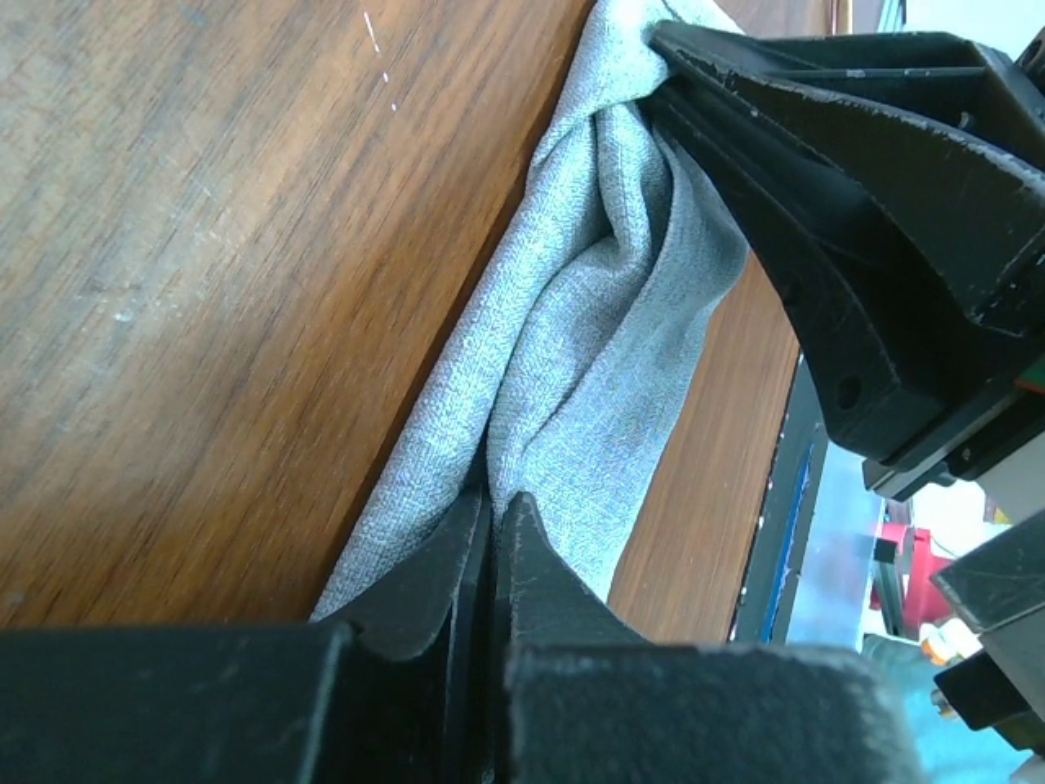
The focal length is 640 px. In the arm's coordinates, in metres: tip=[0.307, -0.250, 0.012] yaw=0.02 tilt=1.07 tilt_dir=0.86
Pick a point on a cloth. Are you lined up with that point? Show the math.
Cloth: pixel (572, 351)
Where the gripper would land if lowered vertically: (470, 495)
Error right in the picture ≈ 0.018 m
Error up in the picture ≈ 0.035 m
Picture right, in the arm's axes = (cos(yaw), sin(yaw)) = (cos(0.02), sin(0.02)) = (1.000, 0.020)
Picture up, in the arm's axes = (-sin(yaw), cos(yaw)) = (-0.020, 1.000)
Move = error right × picture right + error up × picture up = 0.018 × (1.000, 0.020) + 0.035 × (-0.020, 1.000) = (0.017, 0.035) m
Target = tip + move = (0.307, -0.250) + (0.017, 0.035) = (0.324, -0.215) m
Length of the move = √(0.017² + 0.035²) = 0.039 m
Lined up (within 0.02 m)? 0.039 ≥ 0.02, so no
